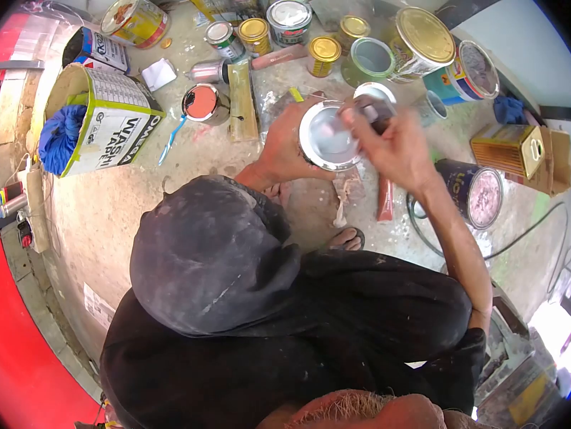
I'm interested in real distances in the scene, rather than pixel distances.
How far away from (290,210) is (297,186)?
7.1 cm

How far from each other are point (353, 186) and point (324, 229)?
0.151m

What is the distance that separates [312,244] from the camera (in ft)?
2.132

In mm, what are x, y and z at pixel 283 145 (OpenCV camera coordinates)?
(-3, -103, 316)

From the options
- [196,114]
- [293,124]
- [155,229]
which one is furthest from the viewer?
[196,114]

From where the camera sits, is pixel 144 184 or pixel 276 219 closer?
pixel 276 219

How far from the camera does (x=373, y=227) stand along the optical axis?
0.632 meters

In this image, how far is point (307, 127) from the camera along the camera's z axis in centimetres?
30.2

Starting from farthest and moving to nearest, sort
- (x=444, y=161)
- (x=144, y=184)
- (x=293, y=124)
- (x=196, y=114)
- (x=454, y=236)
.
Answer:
(x=144, y=184)
(x=444, y=161)
(x=196, y=114)
(x=293, y=124)
(x=454, y=236)

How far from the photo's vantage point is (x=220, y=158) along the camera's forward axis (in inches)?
23.54

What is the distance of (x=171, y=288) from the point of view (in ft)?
0.393

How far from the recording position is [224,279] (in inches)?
5.07

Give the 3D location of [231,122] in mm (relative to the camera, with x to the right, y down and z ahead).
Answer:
(-146, -255, 557)

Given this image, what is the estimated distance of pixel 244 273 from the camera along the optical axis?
0.461 feet

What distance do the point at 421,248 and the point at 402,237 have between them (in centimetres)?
9.7

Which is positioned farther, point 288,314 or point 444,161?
point 444,161

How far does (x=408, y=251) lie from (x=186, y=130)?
2.632 feet

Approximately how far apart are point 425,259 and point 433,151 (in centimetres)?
36.9

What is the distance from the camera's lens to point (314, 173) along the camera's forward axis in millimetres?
344

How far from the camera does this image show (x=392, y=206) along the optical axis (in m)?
0.610

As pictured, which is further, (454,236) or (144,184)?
(144,184)

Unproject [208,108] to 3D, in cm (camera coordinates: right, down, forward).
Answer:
(-18.2, -25.8, 46.3)

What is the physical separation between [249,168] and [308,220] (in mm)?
303
